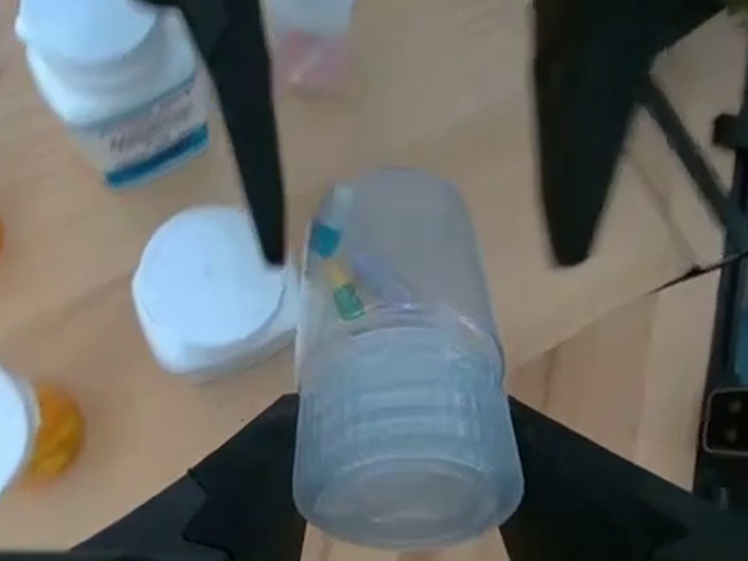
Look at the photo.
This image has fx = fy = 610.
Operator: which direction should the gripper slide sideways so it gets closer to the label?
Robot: left
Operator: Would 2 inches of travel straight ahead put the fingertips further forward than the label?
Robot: no
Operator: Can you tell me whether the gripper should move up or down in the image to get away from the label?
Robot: down
